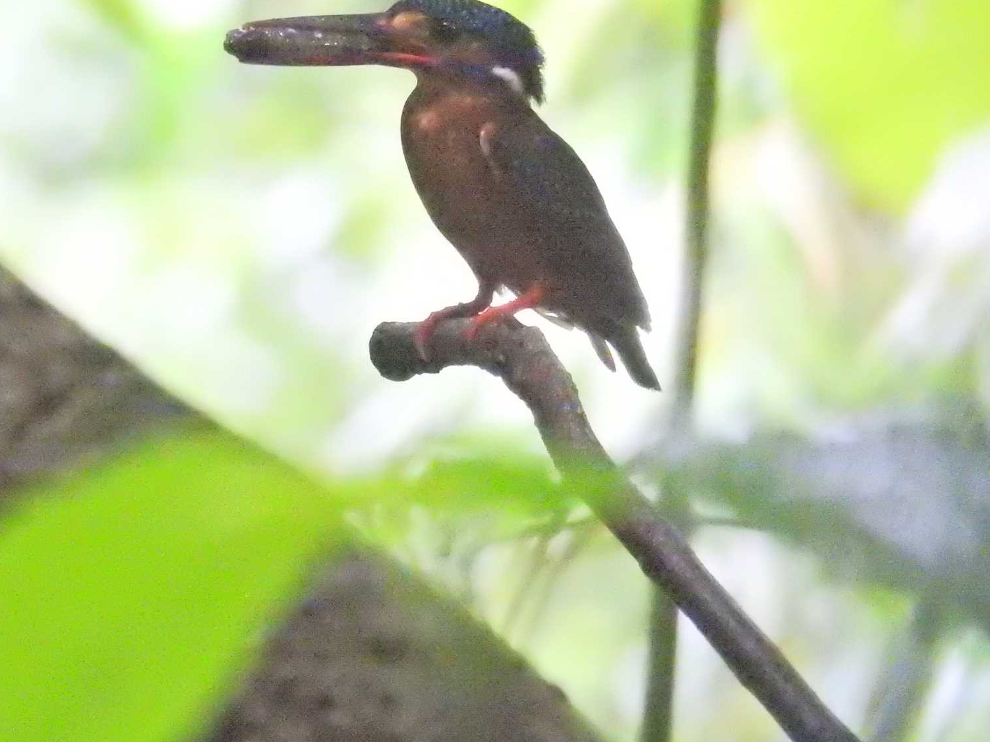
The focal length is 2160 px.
Who's farther from the camera here, the surface at [569, 202] or the surface at [68, 534]? Answer in a sentence.
Answer:
That would be the surface at [569, 202].
Determine whether the kingfisher is positioned farther from the camera than the surface at [23, 385].
Answer:
no
Please tell me the depth of the surface at [439, 155] as seen from the camera. Tell me briefly.
Answer:
Around 48.7 cm.
